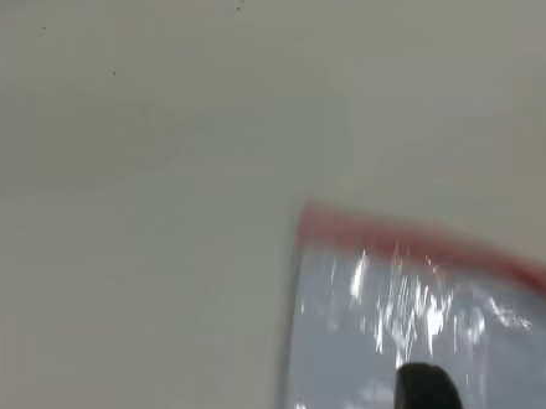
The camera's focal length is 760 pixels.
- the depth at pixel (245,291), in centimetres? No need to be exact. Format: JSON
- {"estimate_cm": 44}
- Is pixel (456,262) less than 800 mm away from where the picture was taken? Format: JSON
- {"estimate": true}
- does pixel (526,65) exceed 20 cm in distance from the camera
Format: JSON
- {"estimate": true}
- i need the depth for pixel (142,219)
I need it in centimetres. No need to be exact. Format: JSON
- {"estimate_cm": 45}
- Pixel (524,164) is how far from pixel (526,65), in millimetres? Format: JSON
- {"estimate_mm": 75}
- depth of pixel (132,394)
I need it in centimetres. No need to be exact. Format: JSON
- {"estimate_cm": 41}
